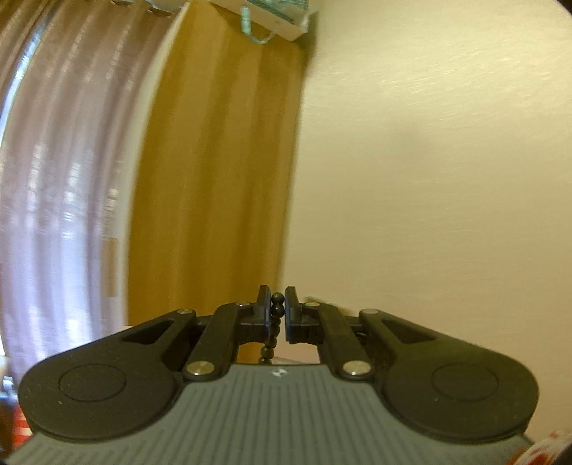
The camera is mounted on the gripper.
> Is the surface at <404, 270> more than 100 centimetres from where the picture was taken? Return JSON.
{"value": false}
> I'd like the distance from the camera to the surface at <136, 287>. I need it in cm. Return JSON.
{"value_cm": 61.1}
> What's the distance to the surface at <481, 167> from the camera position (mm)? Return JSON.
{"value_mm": 437}
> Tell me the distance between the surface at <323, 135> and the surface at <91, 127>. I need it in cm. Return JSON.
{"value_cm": 124.9}
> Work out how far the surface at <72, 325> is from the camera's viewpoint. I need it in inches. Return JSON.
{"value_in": 43.3}
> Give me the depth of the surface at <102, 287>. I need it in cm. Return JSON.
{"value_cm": 122.6}
